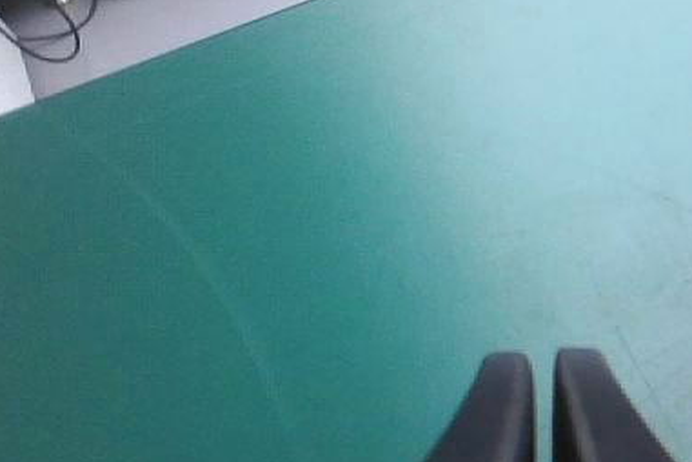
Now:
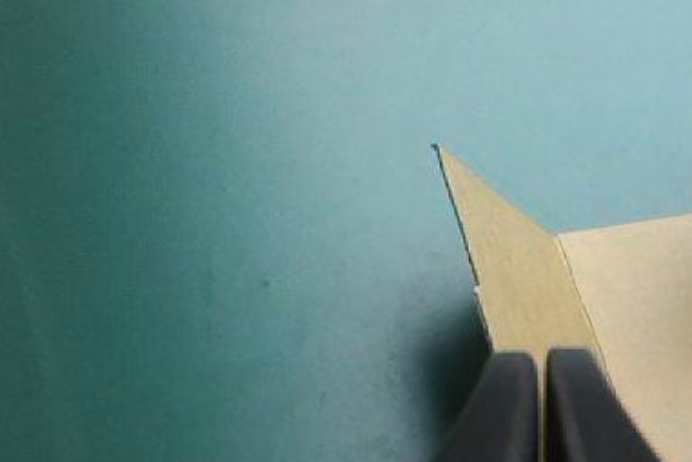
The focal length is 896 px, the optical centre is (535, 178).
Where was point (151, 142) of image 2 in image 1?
[303, 201]
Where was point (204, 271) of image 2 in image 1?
[359, 288]
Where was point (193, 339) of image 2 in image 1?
[361, 339]
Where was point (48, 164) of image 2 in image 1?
[236, 237]
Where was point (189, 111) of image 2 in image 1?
[325, 170]
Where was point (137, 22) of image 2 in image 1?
[274, 113]
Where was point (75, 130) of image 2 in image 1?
[249, 206]
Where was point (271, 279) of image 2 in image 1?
[408, 282]
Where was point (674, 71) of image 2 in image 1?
out of view
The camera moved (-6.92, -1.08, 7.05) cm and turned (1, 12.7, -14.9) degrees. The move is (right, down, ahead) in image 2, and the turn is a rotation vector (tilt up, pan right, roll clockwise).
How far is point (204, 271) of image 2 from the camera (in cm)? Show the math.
Same point in image 1: (359, 288)
Lens distortion: small
Without the rotation = (359, 288) rotated by (-1, -12.7, 14.9) degrees = (114, 233)
Parallax in x = 114 − 204 = -90 px
Pixels from centre = 114 − 535 = -421 px
Depth = (focal length × move right − pixels from centre × move ahead) ÷ parallax = (896 × (-6.92) − (-421) × 7.05) ÷ (-90) = (-6200.32 − (-2968.05)) ÷ (-90) = -3232.27 ÷ (-90) = 35.9 cm
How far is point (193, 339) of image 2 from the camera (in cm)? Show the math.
Same point in image 1: (361, 339)
Lens distortion: small
Without the rotation = (361, 339) rotated by (-1, -12.7, 14.9) degrees = (101, 287)
Parallax in x = 101 − 193 = -92 px
Pixels from centre = 101 − 535 = -434 px
Depth = (focal length × move right − pixels from centre × move ahead) ÷ parallax = (896 × (-6.92) − (-434) × 7.05) ÷ (-92) = (-6200.32 − (-3059.7)) ÷ (-92) = -3140.62 ÷ (-92) = 34.1 cm
